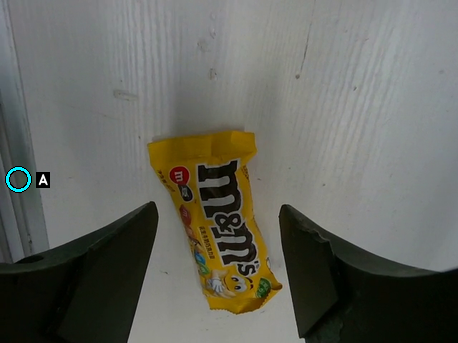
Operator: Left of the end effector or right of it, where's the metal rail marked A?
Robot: left
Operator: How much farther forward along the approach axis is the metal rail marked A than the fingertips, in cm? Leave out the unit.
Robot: 2.9
